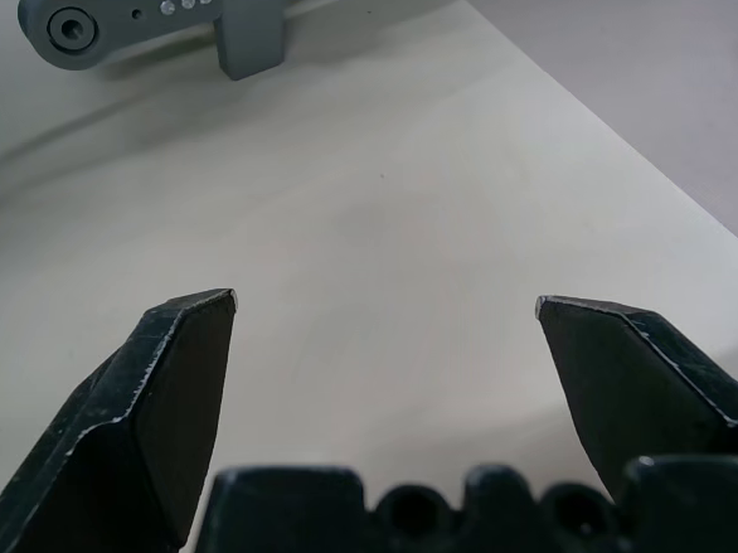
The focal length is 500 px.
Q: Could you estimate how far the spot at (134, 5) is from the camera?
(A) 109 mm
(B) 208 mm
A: (B) 208 mm
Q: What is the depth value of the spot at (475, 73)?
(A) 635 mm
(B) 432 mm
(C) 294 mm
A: (C) 294 mm
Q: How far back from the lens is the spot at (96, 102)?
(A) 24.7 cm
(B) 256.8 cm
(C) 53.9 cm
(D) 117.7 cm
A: (A) 24.7 cm
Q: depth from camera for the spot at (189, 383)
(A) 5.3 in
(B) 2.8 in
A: (B) 2.8 in
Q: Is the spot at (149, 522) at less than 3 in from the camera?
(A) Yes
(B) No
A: (A) Yes
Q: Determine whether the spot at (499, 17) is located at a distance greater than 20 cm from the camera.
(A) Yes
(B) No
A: (A) Yes
